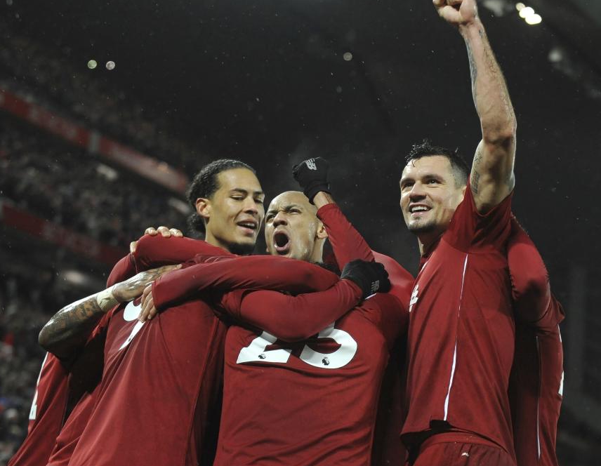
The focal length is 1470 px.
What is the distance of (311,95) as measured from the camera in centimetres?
3001

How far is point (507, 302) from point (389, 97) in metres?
20.3

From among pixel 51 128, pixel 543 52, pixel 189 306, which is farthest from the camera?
pixel 51 128

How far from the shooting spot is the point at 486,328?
4.60 meters

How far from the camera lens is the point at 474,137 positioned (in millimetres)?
20954

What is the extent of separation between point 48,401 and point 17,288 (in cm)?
2407

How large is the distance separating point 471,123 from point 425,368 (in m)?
16.0

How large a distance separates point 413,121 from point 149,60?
18956 millimetres

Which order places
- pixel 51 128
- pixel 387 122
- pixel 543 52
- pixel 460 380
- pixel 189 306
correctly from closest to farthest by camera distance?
pixel 460 380 < pixel 189 306 < pixel 543 52 < pixel 387 122 < pixel 51 128

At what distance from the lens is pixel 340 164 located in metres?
26.3

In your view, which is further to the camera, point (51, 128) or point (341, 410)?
point (51, 128)

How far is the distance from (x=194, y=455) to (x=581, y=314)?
18.3 meters

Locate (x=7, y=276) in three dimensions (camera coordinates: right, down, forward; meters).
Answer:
(-6.09, 0.91, 30.57)

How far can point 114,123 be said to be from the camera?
1470 inches

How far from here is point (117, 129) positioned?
37.2m

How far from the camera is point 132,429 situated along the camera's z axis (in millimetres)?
4761

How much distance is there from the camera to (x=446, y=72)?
2052 centimetres

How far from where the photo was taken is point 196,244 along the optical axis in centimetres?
580

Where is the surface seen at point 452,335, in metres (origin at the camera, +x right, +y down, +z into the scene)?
(0.47, 0.32, 4.57)

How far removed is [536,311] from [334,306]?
2.21 ft

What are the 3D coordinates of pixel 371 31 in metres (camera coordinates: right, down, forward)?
(1.08, -3.06, 22.31)

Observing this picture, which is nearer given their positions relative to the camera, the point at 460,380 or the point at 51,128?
the point at 460,380

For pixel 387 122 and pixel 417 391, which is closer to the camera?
pixel 417 391
